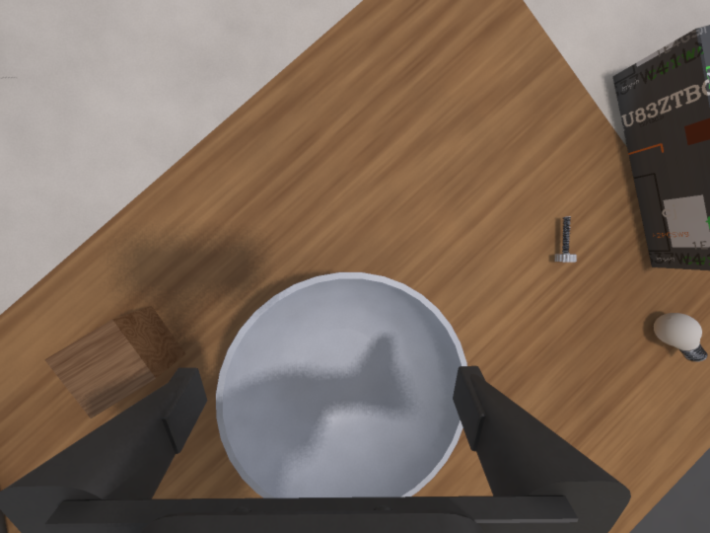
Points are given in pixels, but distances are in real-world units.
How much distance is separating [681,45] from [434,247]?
172 mm

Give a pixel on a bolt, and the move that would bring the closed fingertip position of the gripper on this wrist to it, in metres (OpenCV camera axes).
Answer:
(566, 243), offset (0.151, -0.065, 0.074)

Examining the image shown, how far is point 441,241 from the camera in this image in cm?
19.9

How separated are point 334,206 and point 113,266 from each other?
0.13 m

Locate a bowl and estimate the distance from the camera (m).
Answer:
(340, 391), 0.193 m

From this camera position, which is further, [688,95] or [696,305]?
[696,305]

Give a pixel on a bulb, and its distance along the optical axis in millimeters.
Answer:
[681, 335], 203 millimeters

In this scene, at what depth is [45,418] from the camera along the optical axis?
176mm

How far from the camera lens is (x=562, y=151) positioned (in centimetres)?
20.6

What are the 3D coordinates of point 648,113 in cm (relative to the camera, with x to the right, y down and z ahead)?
(18.6, -9.7, 19.3)

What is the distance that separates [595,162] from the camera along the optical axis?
21.0 cm

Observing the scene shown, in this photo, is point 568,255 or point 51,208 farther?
point 568,255

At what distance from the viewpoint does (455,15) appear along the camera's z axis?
191 mm

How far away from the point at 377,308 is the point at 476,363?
8.4 cm

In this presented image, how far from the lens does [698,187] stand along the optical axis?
0.591ft

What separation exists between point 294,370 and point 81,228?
14.6 centimetres

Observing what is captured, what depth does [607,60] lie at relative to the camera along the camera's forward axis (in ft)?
0.68

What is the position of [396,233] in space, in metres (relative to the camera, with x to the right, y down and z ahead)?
(0.027, -0.021, 0.195)

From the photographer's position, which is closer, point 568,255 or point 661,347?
point 568,255

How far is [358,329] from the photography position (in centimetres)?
19.1
